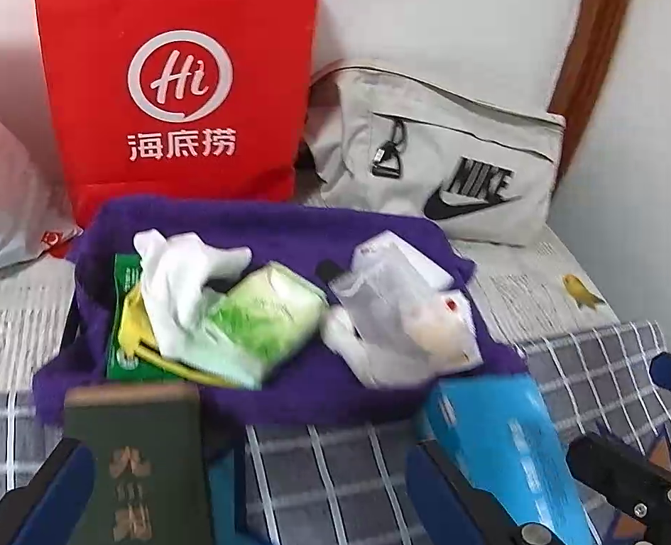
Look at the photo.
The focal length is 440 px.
<question>Could you estimate how far the purple towel-lined bin at <270, 394> is from the camera?</question>
<answer>Approximately 10.3 inches.</answer>
<question>Could you estimate how far the dark green box at <139, 493> is from the camera?</question>
<answer>Approximately 6.8 inches.</answer>
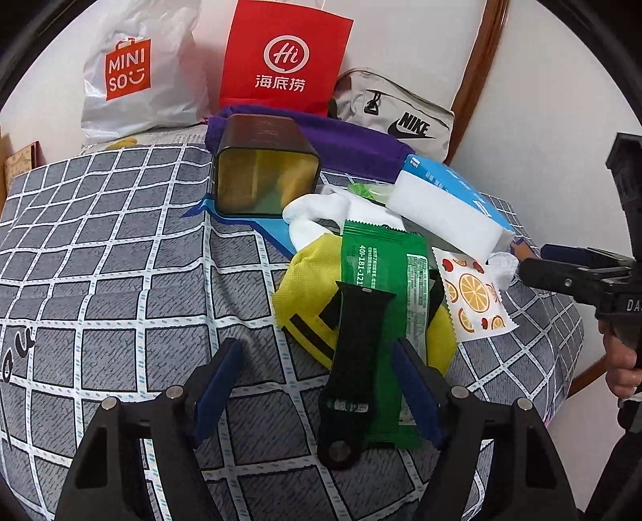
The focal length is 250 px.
<question>Could you estimate how far the point at <377, 314> is from the camera?</question>
<answer>Approximately 4.7 inches.</answer>
<question>Could you estimate how far the yellow bag at <308, 289> is from the camera?</question>
<answer>Approximately 4.9 inches.</answer>
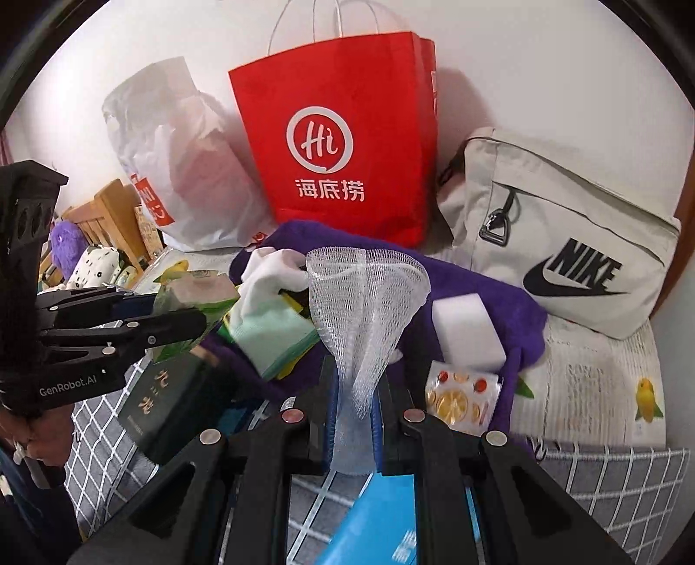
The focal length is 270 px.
<question>Could you estimate how far the point at <555, 347> is from the camera?</question>
<answer>Approximately 9.1 inches.</answer>
<question>Could you estimate how far the point at <206, 303> is from the camera?</question>
<answer>Approximately 5.8 inches.</answer>
